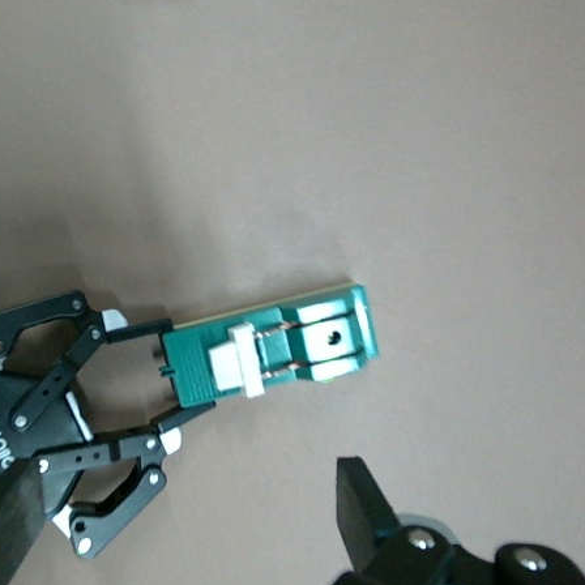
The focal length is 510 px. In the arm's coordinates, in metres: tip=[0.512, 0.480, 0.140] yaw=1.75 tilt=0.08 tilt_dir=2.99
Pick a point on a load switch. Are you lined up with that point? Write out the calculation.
Load switch: pixel (293, 346)
Going straight down, the gripper lands at: (197, 386)
Error right in the picture ≈ 0.053 m
Error up in the picture ≈ 0.023 m
Picture right, in the arm's axes = (cos(yaw), sin(yaw)) = (cos(1.75), sin(1.75)) = (-0.178, 0.984)
Picture up, in the arm's axes = (-sin(yaw), cos(yaw)) = (-0.984, -0.178)
Move = error right * picture right + error up * picture up = 0.053 * (-0.178, 0.984) + 0.023 * (-0.984, -0.178) = (-0.032, 0.048) m
Target = tip + move = (0.512, 0.480) + (-0.032, 0.048) = (0.480, 0.528) m
Length of the move = sqrt((-0.032)^2 + 0.048^2) = 0.058 m
Lined up (within 0.02 m)? 0.058 >= 0.02, so no
